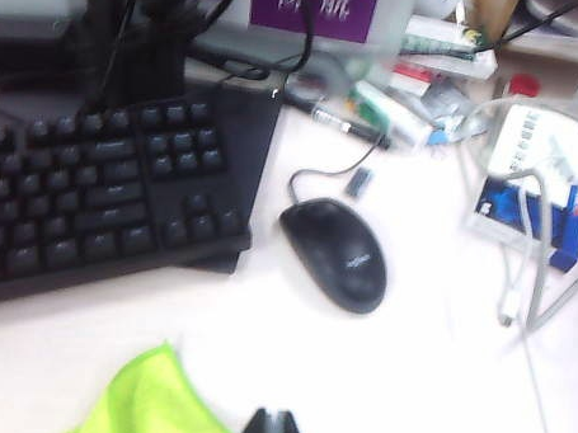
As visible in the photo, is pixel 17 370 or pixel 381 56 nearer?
pixel 17 370

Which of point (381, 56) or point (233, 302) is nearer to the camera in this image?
point (233, 302)

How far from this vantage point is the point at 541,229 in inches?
18.89

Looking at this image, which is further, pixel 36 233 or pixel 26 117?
pixel 26 117

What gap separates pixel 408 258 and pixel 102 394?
0.25m

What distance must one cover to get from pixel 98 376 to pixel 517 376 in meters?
0.30

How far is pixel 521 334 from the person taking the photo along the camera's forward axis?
0.45 metres

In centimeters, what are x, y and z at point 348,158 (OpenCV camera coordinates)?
(5.7, -5.6, 54.7)

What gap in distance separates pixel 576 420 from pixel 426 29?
39.3 cm

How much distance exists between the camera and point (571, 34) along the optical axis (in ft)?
1.94

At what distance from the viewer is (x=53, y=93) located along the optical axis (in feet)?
1.74

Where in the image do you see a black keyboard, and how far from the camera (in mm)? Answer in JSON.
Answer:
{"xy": [66, 193], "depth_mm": 425}

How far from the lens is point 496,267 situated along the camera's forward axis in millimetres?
488

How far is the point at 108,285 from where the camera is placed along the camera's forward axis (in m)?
0.44

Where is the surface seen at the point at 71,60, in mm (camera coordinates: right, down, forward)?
(-191, -139, 520)

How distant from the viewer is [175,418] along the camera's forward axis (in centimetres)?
37.1

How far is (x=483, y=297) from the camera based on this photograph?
1.536 ft

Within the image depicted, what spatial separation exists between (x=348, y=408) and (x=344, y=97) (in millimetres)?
314
